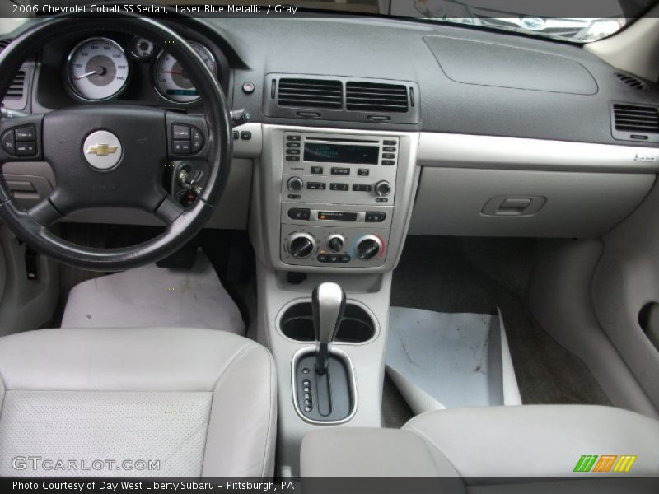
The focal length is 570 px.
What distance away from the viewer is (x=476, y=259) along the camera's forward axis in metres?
2.17

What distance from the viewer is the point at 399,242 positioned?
1483 millimetres

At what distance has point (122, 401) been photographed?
1054 millimetres

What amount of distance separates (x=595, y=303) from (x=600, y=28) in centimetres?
83

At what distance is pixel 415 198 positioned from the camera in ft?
5.02

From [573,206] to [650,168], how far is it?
0.21 m

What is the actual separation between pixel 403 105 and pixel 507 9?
0.60 meters

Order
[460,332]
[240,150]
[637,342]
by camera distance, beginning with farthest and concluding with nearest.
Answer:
[460,332], [637,342], [240,150]

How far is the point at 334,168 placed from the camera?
1335 mm

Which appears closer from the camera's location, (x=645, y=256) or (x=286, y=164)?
(x=286, y=164)

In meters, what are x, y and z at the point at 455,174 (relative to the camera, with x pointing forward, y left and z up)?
(1.45, -0.32, 0.19)

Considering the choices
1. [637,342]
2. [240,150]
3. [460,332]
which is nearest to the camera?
[240,150]

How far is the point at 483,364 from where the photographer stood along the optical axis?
1822 millimetres

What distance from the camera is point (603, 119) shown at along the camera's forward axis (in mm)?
1450

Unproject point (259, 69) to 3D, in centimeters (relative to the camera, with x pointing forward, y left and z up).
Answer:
(132, 16, 42)

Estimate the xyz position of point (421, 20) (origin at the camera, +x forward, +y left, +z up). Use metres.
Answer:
(1.64, -0.27, 0.65)

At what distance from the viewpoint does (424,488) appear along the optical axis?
2.53 feet

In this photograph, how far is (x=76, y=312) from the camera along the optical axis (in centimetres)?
180

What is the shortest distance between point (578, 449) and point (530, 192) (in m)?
0.78

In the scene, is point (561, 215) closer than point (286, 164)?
No

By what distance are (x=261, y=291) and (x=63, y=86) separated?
2.36ft

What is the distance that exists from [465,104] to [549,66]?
320mm
